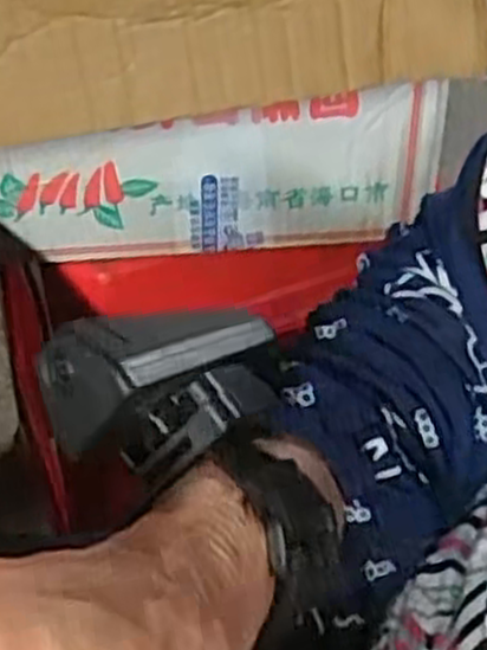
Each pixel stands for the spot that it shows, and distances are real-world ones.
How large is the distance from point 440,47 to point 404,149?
0.341 feet

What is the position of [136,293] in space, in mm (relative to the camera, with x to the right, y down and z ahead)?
(-67, -20, 592)

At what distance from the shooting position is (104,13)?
42.7 cm

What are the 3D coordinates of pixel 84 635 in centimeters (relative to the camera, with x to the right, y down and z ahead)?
(-2.9, 5.6, 17.6)

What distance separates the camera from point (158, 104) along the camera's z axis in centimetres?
45.0

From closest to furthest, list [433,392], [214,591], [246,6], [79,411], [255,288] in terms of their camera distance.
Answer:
[214,591] → [79,411] → [433,392] → [246,6] → [255,288]

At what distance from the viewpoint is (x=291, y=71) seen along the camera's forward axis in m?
0.446

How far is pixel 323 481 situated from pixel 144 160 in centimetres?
29.8

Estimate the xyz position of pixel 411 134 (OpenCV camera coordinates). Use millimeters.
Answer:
(94, -107, 527)

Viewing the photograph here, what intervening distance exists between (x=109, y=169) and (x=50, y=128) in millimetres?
70

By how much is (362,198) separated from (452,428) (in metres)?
0.254

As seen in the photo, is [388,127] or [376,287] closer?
[376,287]

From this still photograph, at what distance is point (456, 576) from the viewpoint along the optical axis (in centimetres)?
33.9

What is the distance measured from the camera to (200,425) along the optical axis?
24.5cm

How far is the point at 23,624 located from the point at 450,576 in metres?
0.205

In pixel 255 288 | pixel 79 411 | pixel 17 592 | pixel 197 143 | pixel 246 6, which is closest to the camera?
pixel 17 592

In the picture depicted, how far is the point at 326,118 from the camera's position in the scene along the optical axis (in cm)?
51.2

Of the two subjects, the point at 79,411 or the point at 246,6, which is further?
the point at 246,6

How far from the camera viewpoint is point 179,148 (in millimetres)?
516

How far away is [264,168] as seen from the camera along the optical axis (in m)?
0.533

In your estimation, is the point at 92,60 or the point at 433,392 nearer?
the point at 433,392

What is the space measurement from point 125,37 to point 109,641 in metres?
0.321

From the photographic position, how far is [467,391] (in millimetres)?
324
